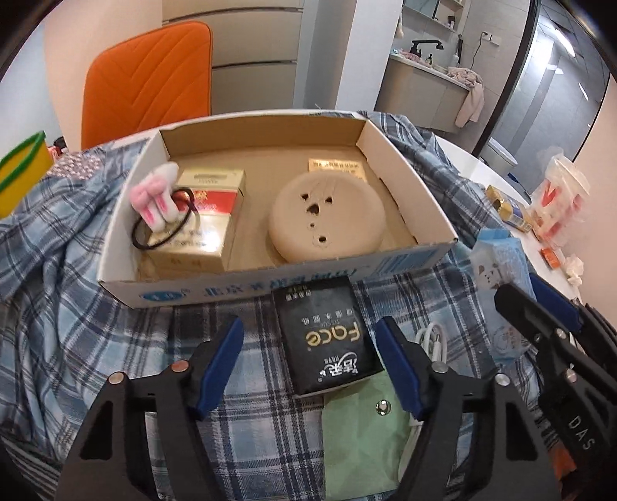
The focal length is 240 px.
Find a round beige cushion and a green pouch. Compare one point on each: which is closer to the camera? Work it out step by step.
Round beige cushion: pixel (328, 214), depth ≈ 16.1 cm
Green pouch: pixel (363, 432), depth ≈ 10.2 cm
Compare the depths: 10.2 < 16.1
Answer: green pouch
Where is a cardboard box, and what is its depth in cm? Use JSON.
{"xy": [409, 181], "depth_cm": 19.3}
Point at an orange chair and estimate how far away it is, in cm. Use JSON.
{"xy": [150, 81], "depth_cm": 26.1}
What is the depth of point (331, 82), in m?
0.974
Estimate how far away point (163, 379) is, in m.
0.063
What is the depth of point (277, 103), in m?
0.851
